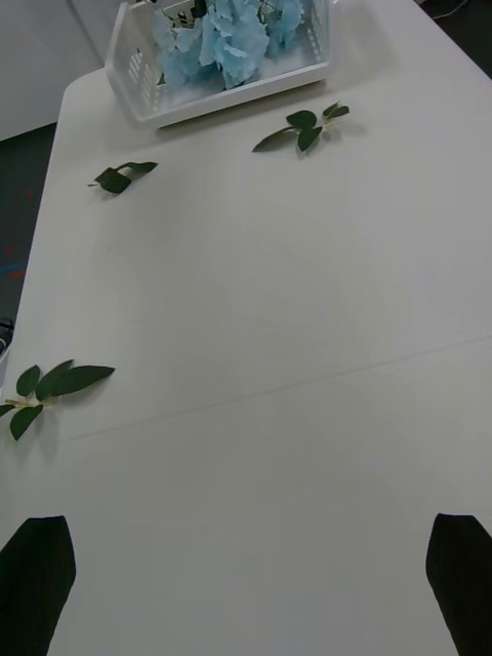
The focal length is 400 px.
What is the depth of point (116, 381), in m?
0.465
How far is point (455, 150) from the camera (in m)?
0.508
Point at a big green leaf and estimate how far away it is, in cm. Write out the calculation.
Pixel: (76, 379)
Edges: (51, 389), (106, 367)
Size in pixels = √((106 − 51)² + (389 − 367)²) = 59 px
Real size ≈ 7.2 cm
Distance = focal length × real size / size in pixels = 400 × 7.2 / 59 = 48.8 cm
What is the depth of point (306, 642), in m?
0.298
